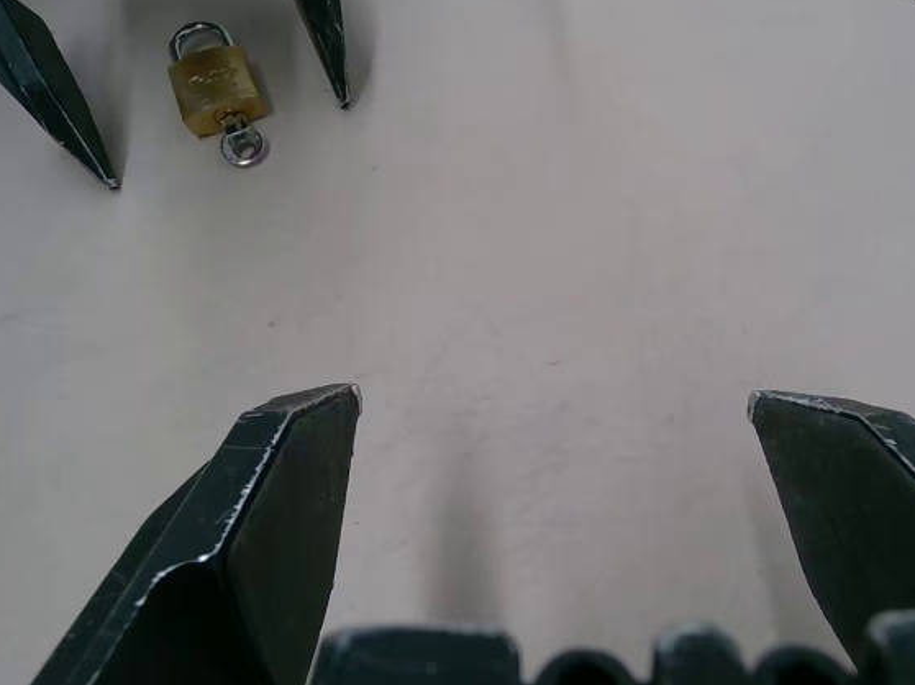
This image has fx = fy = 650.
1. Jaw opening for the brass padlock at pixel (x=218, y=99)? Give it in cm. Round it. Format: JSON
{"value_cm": 2}
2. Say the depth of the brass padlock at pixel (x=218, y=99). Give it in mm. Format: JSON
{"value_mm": 187}
